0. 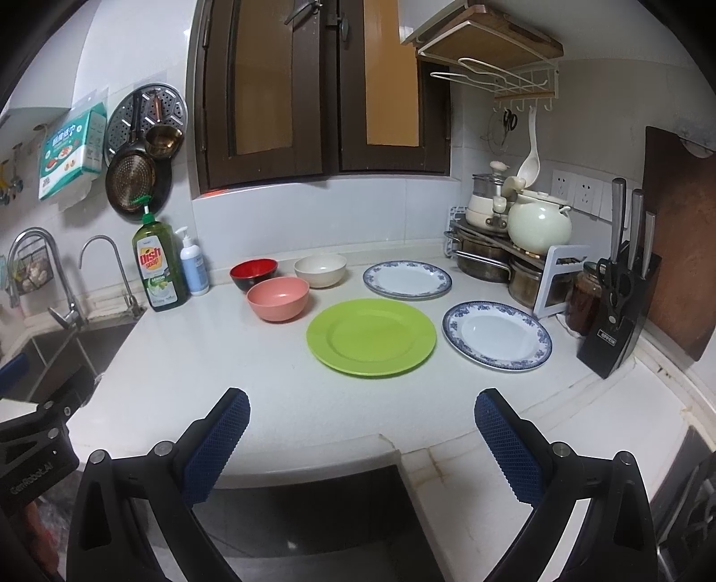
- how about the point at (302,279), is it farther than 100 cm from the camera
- No.
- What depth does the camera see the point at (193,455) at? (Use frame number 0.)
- Roughly 6.1 cm.
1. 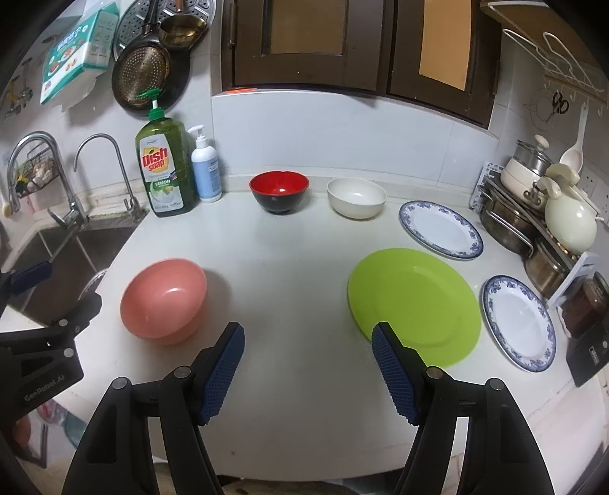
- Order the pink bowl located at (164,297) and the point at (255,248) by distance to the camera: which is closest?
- The pink bowl located at (164,297).
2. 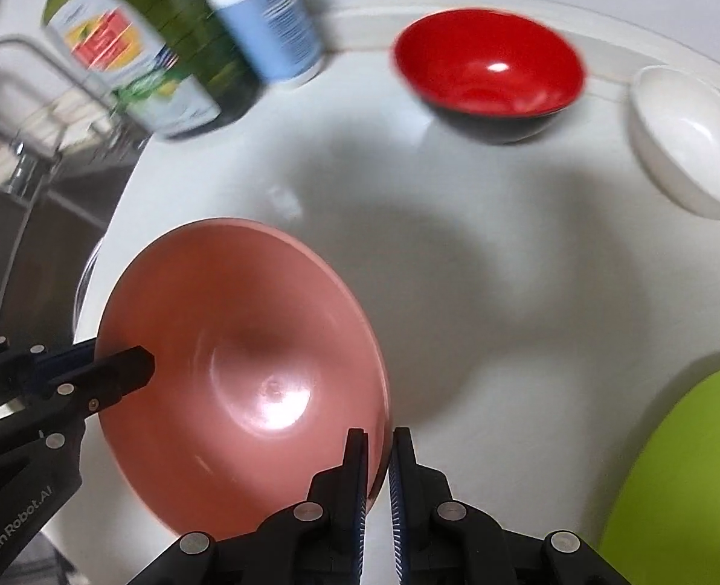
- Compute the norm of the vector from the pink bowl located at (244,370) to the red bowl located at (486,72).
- Roughly 25.8 cm.
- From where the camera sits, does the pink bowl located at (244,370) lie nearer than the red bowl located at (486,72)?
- Yes.
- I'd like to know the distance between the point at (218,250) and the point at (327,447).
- Roughly 9.2 cm.
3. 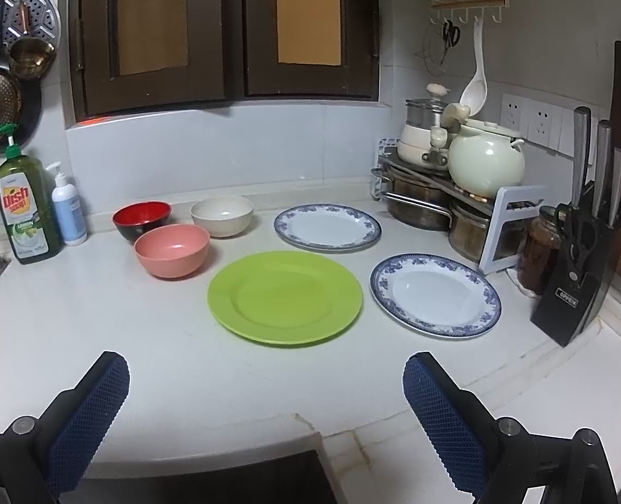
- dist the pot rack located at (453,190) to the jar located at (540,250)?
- Roughly 19.9 cm.
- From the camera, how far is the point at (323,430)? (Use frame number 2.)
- Roughly 15.1 cm.
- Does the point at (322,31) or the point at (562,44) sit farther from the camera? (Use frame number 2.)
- The point at (322,31).
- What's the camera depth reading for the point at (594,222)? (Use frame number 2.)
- Roughly 20.3 cm.
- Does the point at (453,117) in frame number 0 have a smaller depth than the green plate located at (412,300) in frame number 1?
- No.
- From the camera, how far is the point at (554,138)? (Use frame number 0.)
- Roughly 47.3 cm.
